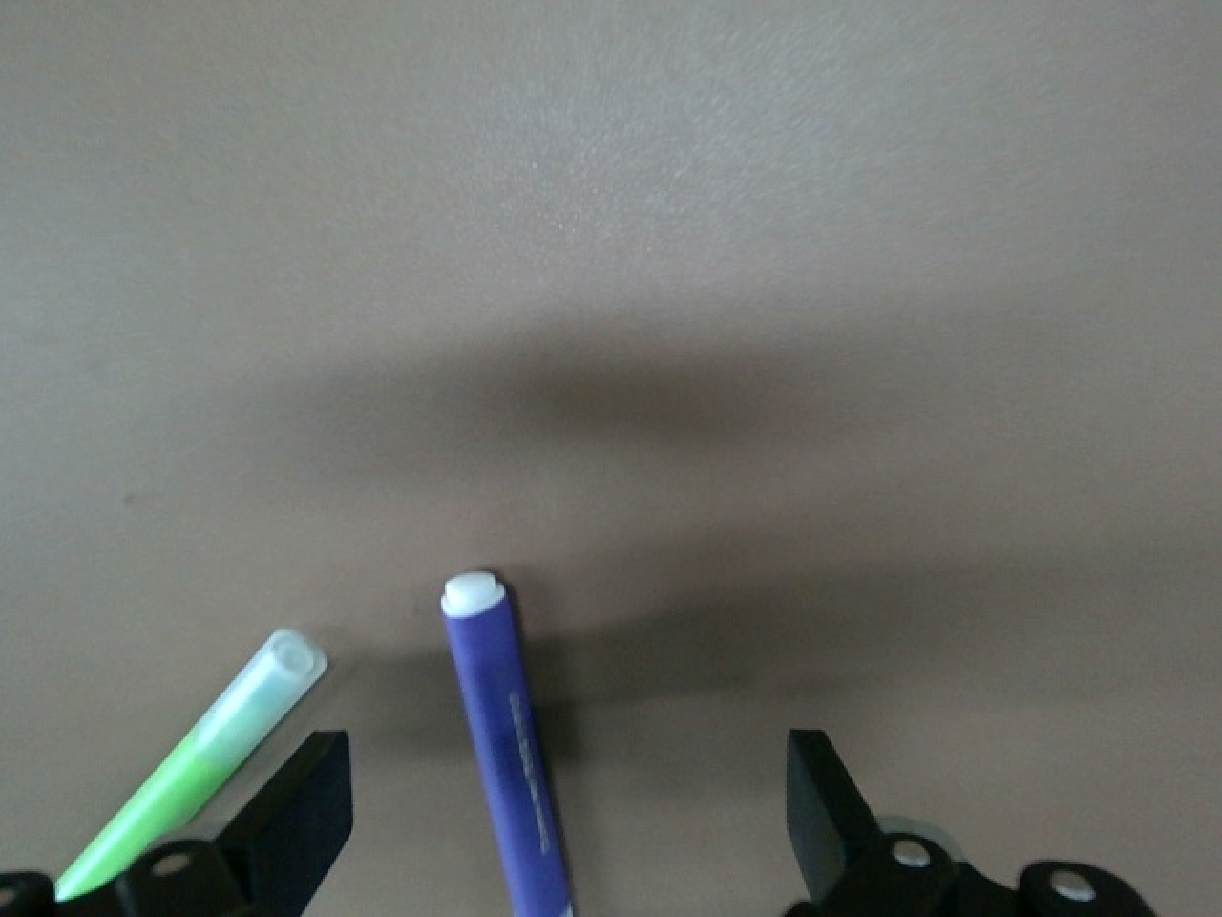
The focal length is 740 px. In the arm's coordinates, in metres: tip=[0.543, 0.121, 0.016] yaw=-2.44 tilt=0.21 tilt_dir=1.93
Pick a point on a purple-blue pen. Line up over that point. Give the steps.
Purple-blue pen: at (478, 606)
Going straight down, the gripper lands at: (581, 689)
Error right in the picture: about -0.022 m
Error up in the picture: about 0.027 m
Picture right, in the arm's axes = (cos(yaw), sin(yaw)) = (cos(-2.44), sin(-2.44)) = (-0.764, -0.645)
Picture up, in the arm's axes = (-sin(yaw), cos(yaw)) = (0.645, -0.764)
Move = error right * picture right + error up * picture up = -0.022 * (-0.764, -0.645) + 0.027 * (0.645, -0.764) = (0.034, -0.006) m
Target = tip + move = (0.543, 0.121) + (0.034, -0.006) = (0.577, 0.115) m
Distance to move = sqrt(0.034^2 + (-0.006)^2) = 0.035 m
Lined up to begin with (within 0.02 m)? 0.035 >= 0.02, so no
